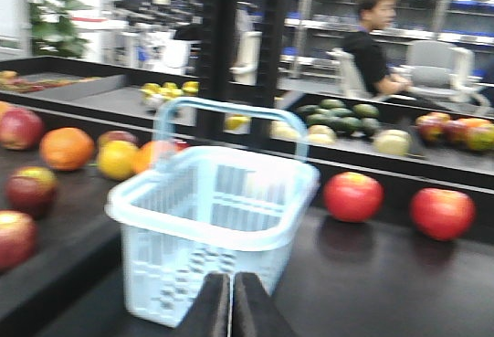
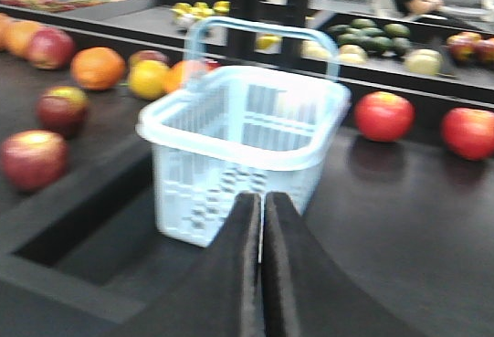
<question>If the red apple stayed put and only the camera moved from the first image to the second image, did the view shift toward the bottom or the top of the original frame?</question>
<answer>The bottom.</answer>
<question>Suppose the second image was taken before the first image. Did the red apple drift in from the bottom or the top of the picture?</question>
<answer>The top.</answer>
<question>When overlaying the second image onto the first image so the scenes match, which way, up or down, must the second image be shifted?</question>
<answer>Down.</answer>
